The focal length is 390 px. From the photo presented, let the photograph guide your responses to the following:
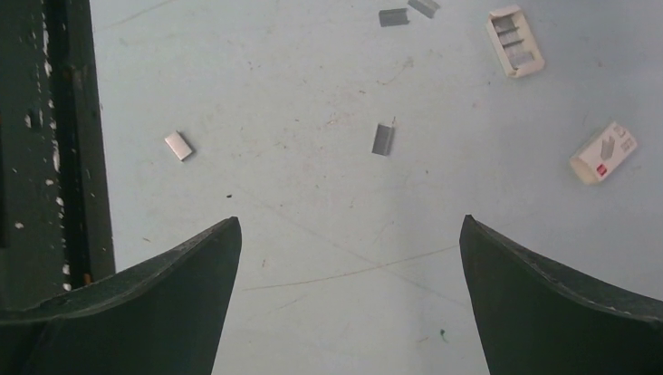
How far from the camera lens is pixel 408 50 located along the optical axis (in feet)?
1.148

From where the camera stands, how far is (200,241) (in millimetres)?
119

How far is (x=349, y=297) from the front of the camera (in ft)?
1.056

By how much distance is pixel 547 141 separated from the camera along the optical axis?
1.134ft

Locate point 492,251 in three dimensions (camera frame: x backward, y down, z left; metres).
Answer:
(-0.114, 0.019, -0.048)

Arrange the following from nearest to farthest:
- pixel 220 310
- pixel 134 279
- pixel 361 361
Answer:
pixel 134 279 → pixel 220 310 → pixel 361 361

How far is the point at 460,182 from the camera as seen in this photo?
0.338 meters

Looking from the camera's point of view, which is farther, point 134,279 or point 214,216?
point 214,216

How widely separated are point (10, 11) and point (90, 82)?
85mm

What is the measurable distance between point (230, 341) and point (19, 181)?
0.686 ft

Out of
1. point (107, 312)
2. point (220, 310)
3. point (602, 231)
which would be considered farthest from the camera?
point (602, 231)

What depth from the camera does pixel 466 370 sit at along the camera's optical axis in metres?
0.319

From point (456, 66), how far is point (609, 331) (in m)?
0.325

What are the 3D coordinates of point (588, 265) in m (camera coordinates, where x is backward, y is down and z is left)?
(-0.334, 0.070, -0.229)

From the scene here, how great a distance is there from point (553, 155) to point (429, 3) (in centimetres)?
18.2

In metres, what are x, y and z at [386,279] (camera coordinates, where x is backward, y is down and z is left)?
(-0.325, 0.077, -0.046)

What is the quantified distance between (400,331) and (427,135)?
16.8 centimetres

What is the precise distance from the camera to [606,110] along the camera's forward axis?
352 millimetres

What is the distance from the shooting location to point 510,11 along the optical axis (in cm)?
34.3

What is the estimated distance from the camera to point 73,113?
13.09 inches

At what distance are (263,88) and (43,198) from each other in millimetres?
194

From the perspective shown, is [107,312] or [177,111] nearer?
[107,312]

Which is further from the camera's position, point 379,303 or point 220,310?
point 379,303
